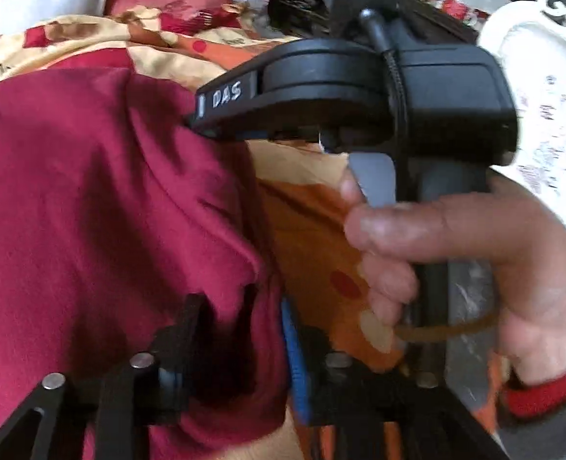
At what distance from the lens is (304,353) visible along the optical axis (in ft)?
0.275

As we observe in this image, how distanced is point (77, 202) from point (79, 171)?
0.016m

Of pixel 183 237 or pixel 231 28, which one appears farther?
pixel 231 28

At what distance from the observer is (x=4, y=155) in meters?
0.096

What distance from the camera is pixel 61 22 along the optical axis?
295 millimetres

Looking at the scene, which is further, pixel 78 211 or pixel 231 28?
pixel 231 28

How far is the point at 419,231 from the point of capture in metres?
0.095

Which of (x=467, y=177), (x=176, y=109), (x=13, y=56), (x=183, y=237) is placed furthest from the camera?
(x=13, y=56)

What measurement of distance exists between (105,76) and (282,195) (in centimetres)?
17.0

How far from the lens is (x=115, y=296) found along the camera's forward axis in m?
0.101

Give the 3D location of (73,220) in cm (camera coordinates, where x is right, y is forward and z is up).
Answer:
(-8.7, 10.3, 0.4)

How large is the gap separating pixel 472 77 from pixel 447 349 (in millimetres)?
94

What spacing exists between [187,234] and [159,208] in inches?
0.75

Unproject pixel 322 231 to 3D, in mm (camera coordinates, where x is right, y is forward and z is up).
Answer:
(37, 275, -1)

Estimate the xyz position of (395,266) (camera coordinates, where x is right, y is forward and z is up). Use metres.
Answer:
(0.044, 0.111, -0.014)

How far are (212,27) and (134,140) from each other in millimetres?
668

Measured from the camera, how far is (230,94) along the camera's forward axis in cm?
10.7

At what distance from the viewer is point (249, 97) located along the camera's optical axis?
0.098 meters

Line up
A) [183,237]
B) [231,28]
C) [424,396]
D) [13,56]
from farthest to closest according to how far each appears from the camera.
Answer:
[231,28] → [13,56] → [183,237] → [424,396]

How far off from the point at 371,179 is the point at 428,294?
5.0 centimetres

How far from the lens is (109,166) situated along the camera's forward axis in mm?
122

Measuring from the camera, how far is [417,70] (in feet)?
0.239

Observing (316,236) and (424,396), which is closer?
(424,396)
